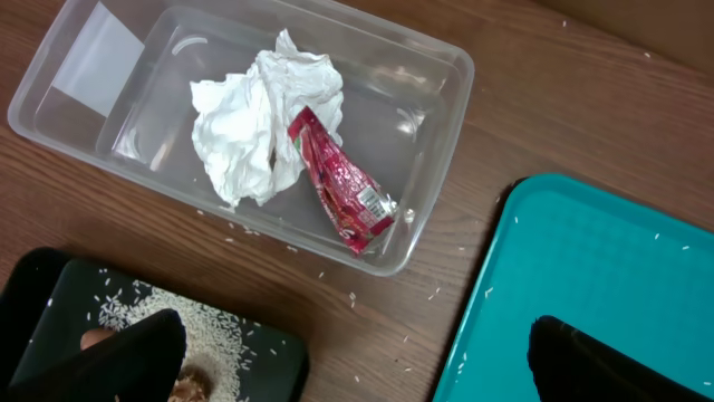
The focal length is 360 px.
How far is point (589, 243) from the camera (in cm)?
35.8
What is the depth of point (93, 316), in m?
0.34
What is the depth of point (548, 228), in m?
0.36
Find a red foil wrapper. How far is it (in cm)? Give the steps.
Location: (360, 211)
Endpoints: (288, 130), (379, 234)
Apparent size = sqrt((379 - 288)^2 + (234 - 130)^2) = 138 px
Real size: about 13.0 cm
Distance from the camera = focal length * real size / apparent size = 360 * 13.0 / 138 = 33.9 cm
